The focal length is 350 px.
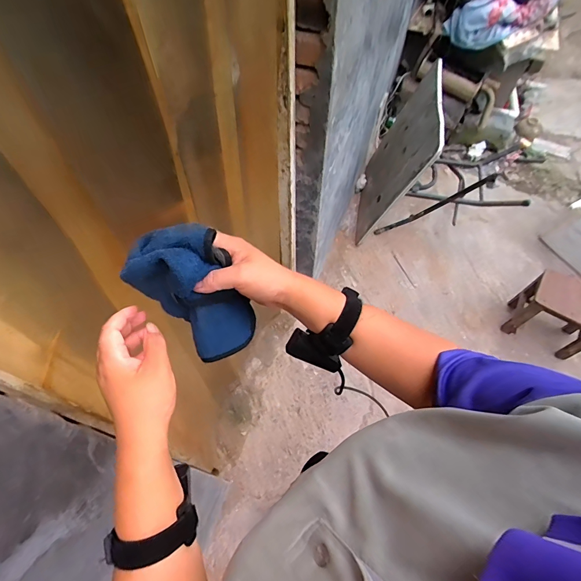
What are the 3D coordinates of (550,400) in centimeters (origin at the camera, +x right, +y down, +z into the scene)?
(17.0, 7.2, 22.9)

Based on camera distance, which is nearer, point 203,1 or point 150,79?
point 150,79

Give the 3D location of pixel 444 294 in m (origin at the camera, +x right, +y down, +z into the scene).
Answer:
(0.690, 0.019, 1.568)

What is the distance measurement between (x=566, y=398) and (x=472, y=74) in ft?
7.69

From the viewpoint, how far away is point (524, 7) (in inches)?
73.11

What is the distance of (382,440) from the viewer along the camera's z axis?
289 mm

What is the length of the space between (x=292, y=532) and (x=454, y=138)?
96.42 inches

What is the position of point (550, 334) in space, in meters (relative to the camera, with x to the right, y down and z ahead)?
(1.137, 0.191, 1.535)

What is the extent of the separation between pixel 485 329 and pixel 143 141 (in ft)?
4.92

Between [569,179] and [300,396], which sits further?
[569,179]

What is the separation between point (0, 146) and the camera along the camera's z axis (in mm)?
286

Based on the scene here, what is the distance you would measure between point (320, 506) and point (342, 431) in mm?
1092

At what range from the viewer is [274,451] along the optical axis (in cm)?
124.7

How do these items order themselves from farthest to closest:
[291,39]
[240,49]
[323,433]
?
[323,433] > [291,39] > [240,49]

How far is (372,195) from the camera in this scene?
172.2 cm

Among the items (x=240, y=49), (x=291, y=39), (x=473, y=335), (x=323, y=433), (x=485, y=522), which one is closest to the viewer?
(x=485, y=522)

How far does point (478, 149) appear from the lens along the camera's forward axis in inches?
79.28

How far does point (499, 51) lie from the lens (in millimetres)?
1858

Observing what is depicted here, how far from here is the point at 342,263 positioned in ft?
5.53

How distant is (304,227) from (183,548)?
104.3 centimetres

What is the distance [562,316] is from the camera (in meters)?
1.25

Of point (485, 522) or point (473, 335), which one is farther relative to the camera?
point (473, 335)

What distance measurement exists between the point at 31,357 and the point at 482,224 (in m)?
1.86
